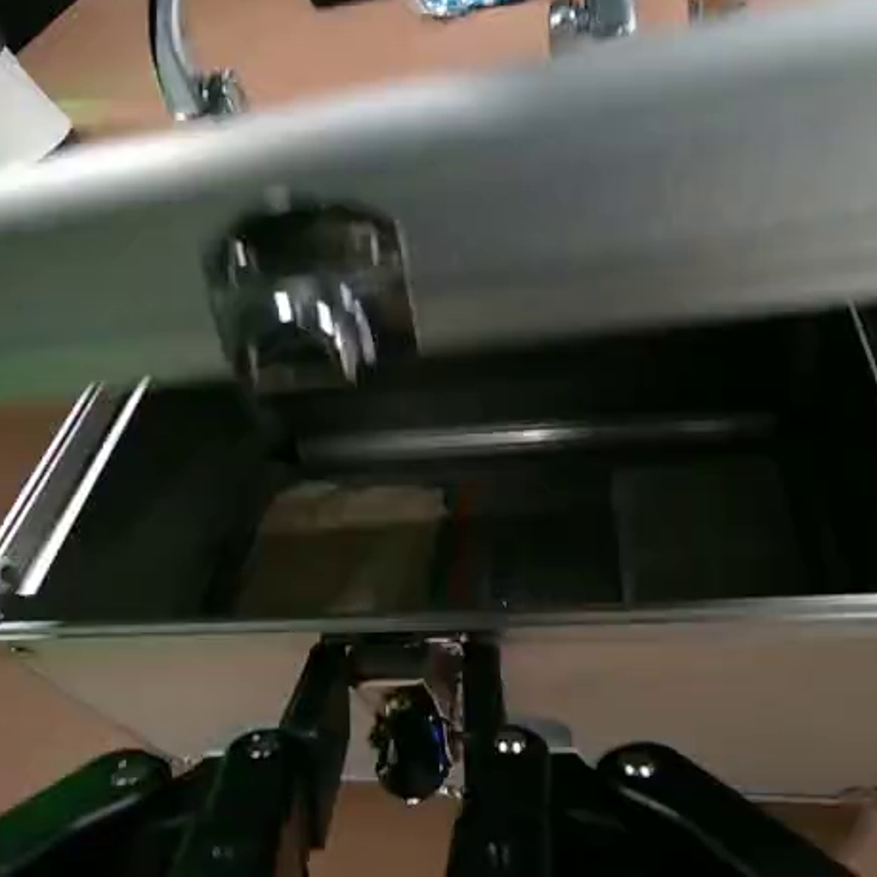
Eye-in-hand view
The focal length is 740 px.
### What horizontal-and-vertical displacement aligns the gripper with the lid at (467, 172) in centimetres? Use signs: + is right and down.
+1.2, -9.9

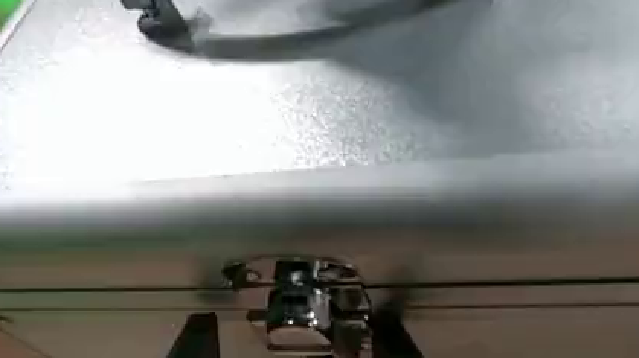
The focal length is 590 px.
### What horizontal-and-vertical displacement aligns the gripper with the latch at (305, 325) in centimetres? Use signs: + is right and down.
+0.3, -1.4

